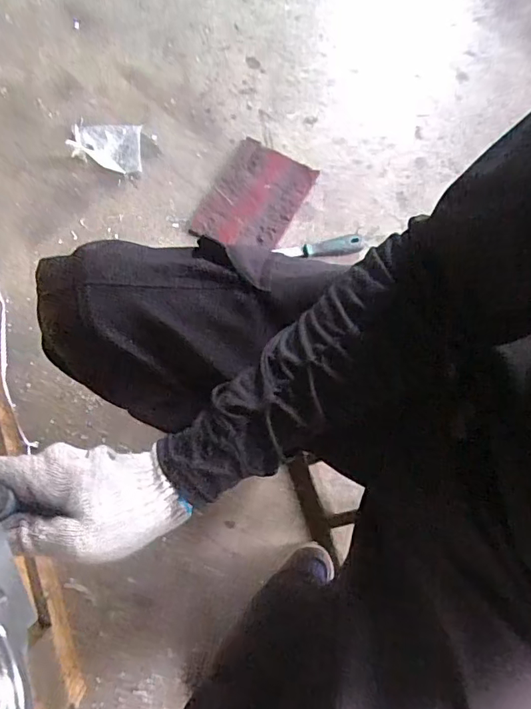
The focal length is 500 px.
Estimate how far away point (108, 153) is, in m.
0.882
